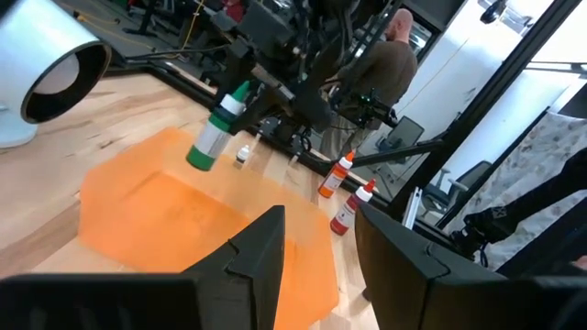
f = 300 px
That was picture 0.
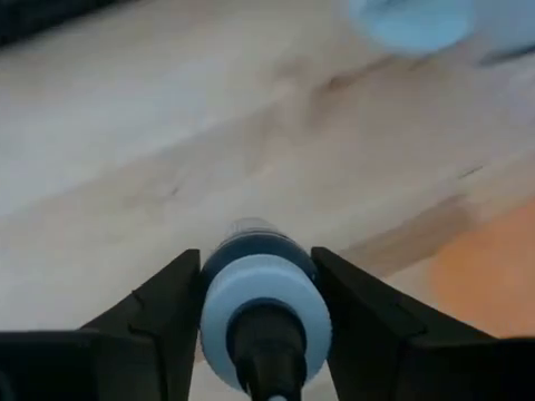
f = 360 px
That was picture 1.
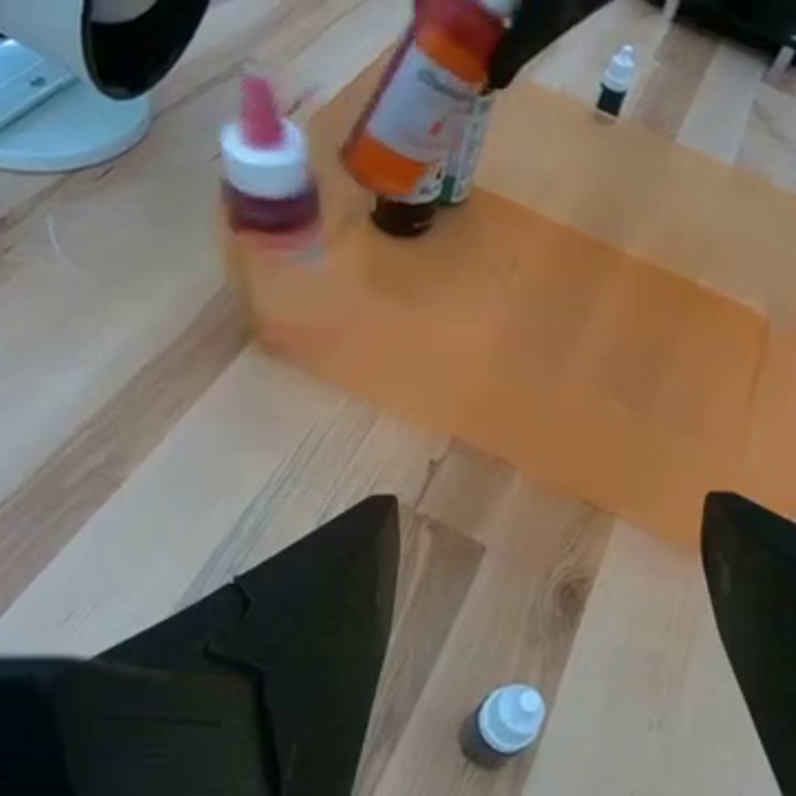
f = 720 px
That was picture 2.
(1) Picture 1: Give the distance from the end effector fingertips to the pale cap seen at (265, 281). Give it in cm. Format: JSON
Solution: {"estimate_cm": 3.3}
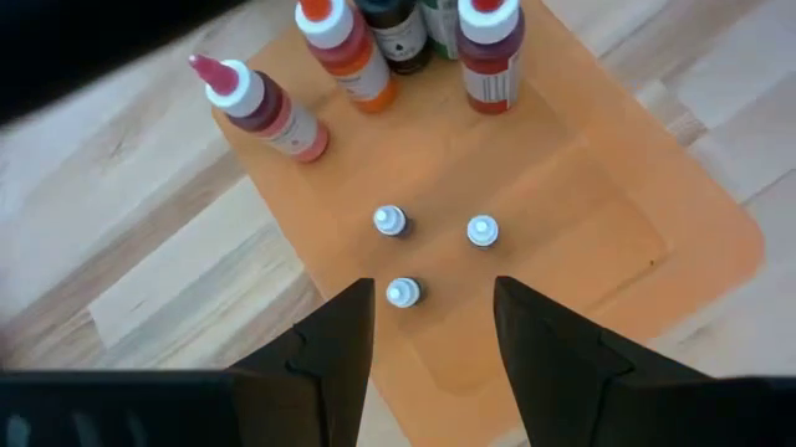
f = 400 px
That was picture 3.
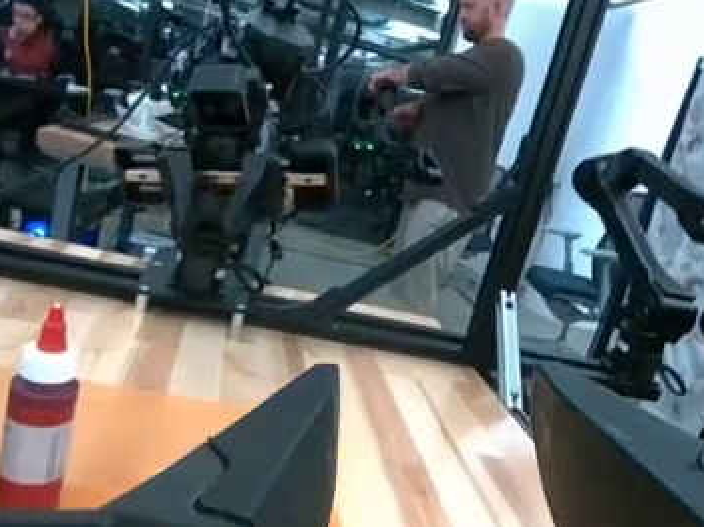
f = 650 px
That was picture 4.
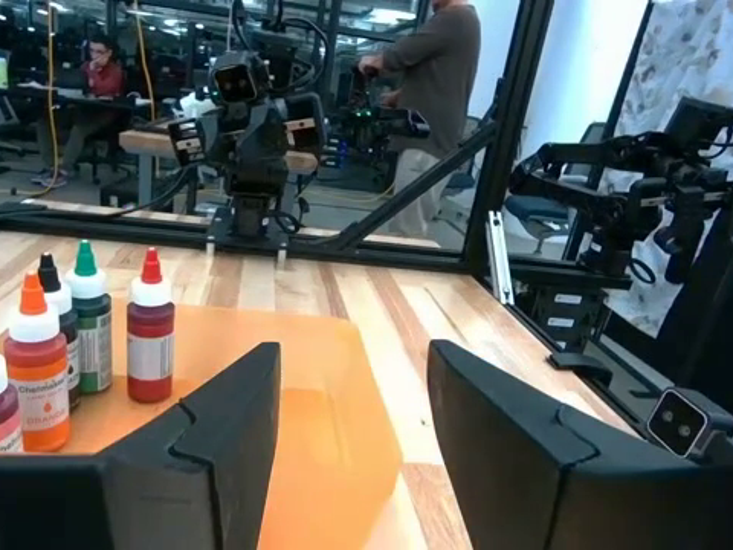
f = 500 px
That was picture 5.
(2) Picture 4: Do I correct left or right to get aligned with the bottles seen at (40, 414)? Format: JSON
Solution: {"estimate": "left"}
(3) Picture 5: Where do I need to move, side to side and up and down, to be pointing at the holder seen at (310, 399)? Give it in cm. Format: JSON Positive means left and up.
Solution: {"left_cm": 1.3, "up_cm": -18.4}
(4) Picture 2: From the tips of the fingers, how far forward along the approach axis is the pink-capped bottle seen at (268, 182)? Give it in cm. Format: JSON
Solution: {"estimate_cm": 16.4}
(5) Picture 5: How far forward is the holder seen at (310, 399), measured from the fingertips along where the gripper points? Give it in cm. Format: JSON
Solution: {"estimate_cm": 26.5}
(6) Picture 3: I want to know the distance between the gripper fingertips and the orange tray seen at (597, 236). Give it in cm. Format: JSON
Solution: {"estimate_cm": 17.5}
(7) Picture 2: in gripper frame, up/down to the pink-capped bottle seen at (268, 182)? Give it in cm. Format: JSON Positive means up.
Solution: {"up_cm": 4.4}
